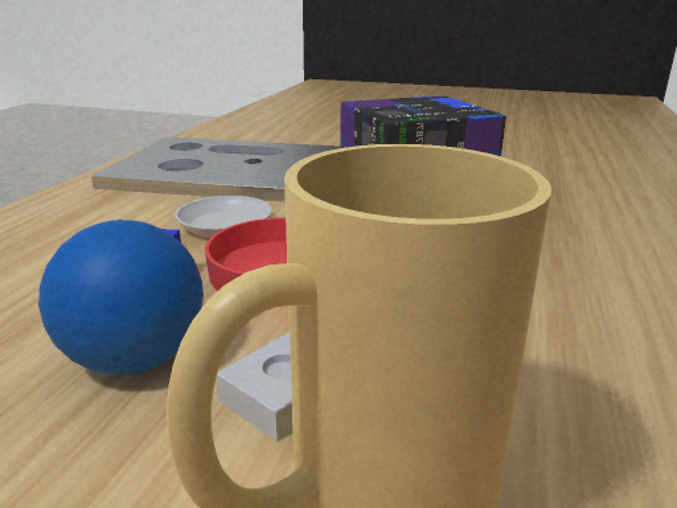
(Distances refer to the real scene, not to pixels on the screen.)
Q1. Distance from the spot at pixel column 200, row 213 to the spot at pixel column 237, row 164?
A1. Approx. 10.4 centimetres.

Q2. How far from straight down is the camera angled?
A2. Approx. 65°.

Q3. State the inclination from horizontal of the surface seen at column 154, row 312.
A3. Approx. 77°.

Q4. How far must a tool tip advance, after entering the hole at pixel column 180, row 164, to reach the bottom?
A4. Approx. 0.8 centimetres.

